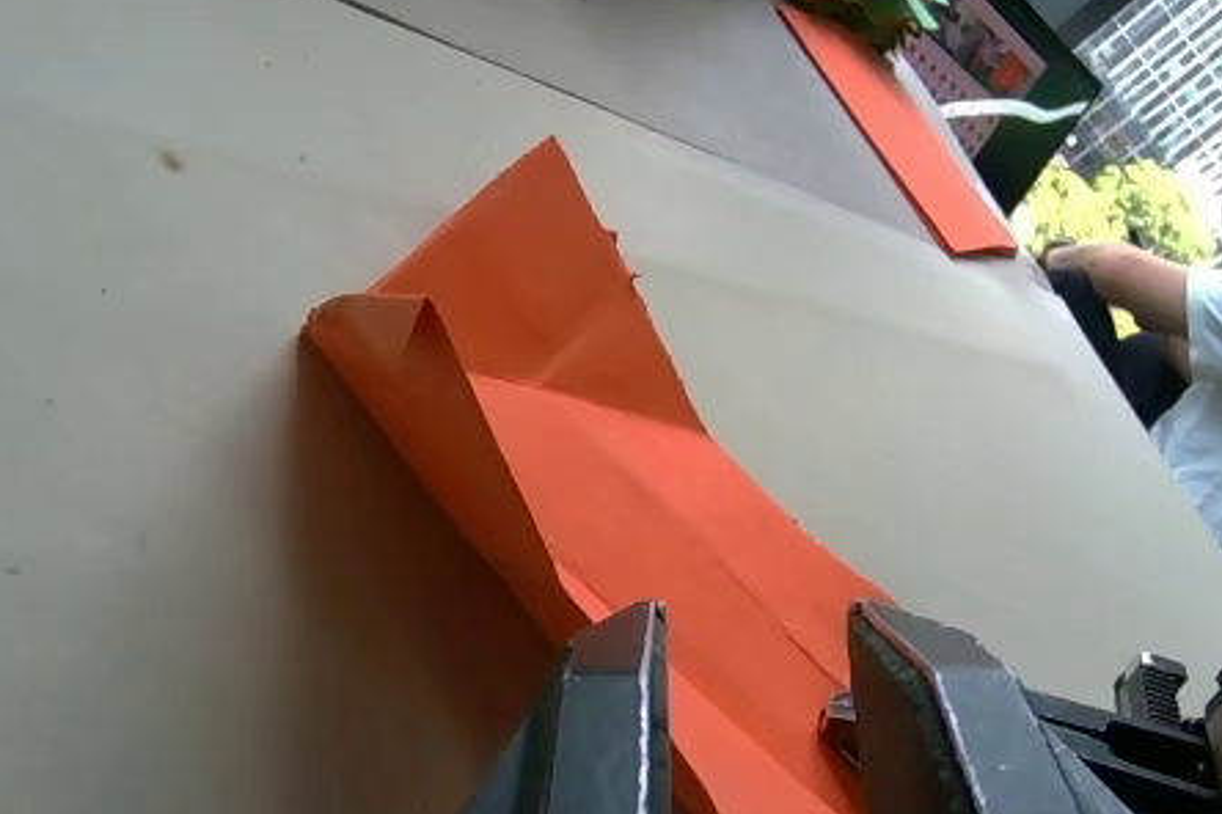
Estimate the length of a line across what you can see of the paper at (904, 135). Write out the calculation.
Real span ≈ 14.7 cm
Edge pixels: (824, 21), (985, 250)
Span in the image = √((985 − 824)² + (250 − 21)²) = 280 px
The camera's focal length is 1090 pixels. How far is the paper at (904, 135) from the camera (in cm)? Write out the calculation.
Depth = focal length × real span / span in the image = 1090 × 14.7 / 280 = 57.2 cm
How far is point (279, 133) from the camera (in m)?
0.199
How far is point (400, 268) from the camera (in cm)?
19.9
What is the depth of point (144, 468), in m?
0.140
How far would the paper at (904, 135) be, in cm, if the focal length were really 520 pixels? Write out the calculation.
Depth = focal length × real span / span in the image = 520 × 14.7 / 280 = 27.3 cm
